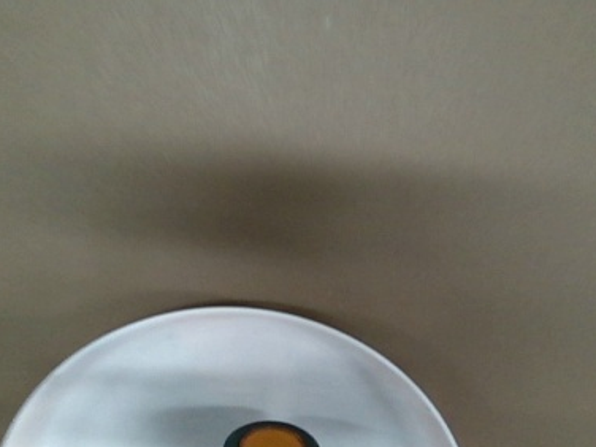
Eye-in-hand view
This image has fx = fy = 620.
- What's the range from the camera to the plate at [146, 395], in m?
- That's 0.231 m.
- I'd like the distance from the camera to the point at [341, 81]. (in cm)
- Somewhere near 22.0 cm.
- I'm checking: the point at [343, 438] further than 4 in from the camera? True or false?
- true
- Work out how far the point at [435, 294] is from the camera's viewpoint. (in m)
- It's about 0.232 m away.
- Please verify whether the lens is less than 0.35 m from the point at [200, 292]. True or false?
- true
